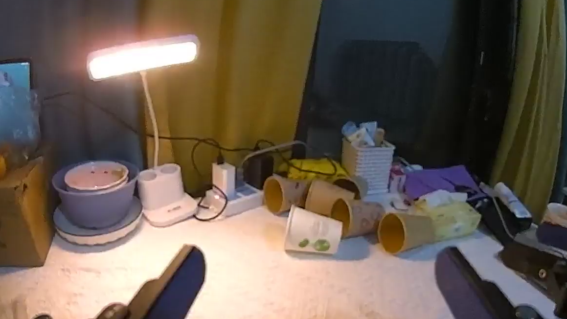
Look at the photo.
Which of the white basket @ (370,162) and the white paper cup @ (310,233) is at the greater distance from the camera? The white basket
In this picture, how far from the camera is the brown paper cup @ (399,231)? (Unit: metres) 0.483 metres
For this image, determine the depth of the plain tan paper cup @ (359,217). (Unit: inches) 19.2 inches
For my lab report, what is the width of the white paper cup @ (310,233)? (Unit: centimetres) 5.8 centimetres
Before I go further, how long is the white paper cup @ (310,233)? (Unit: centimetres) 8.1 centimetres
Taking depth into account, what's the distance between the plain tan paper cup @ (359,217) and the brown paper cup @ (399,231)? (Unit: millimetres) 73 millimetres
